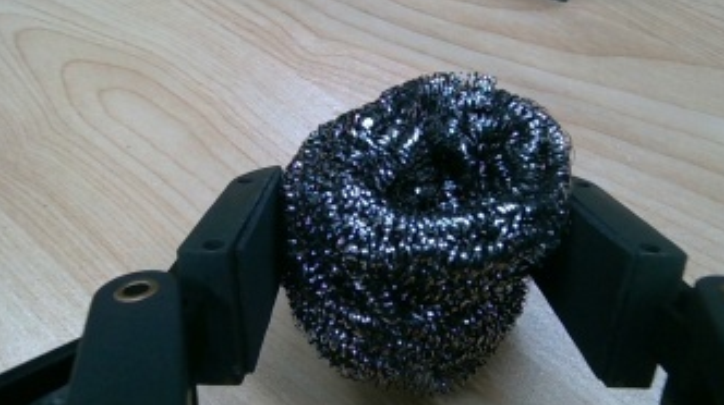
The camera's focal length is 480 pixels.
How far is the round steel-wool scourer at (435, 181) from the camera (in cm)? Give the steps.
Physical span ≈ 6.1 cm
Endpoints: (334, 367), (492, 78)
Span in the image = √((492 − 334)² + (367 − 78)²) = 329 px
Distance = focal length × physical span / span in the image = 480 × 6.1 / 329 = 8.9 cm
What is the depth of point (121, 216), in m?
0.14
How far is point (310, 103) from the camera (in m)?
0.16
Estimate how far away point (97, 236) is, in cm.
13.4
